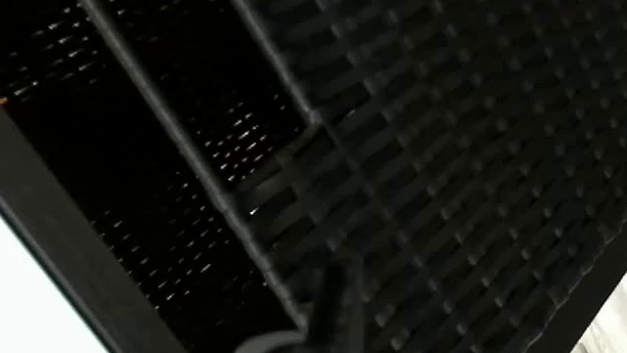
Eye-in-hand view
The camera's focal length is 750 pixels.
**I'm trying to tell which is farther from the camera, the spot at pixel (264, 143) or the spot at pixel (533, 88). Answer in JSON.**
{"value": "spot at pixel (533, 88)"}

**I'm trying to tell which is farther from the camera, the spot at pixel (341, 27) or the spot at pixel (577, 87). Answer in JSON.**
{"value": "spot at pixel (577, 87)"}

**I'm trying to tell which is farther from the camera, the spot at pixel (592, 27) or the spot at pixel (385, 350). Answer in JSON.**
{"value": "spot at pixel (592, 27)"}

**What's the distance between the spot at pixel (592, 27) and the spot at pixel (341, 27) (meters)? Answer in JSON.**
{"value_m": 0.142}

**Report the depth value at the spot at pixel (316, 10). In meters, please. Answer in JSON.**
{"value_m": 0.248}

